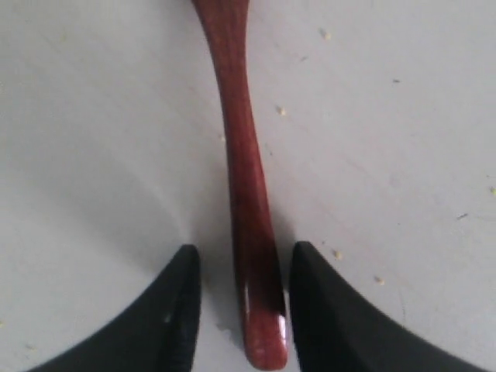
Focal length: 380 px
### vertical distance from gripper axis to the slim reddish-brown wooden spoon at <222, 17> (gripper frame)?
[a] 0.07m up
[b] 0.07m down
a

### After going 0.03m forward, am I still short of the slim reddish-brown wooden spoon at <222, 17>?
[a] Yes
[b] No
b

